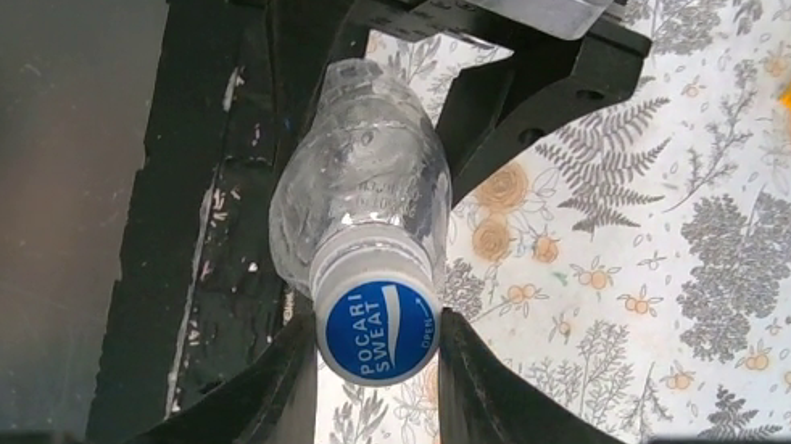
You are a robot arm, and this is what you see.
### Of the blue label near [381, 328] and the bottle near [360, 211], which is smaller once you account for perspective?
The blue label

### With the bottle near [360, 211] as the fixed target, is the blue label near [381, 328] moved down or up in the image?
Up

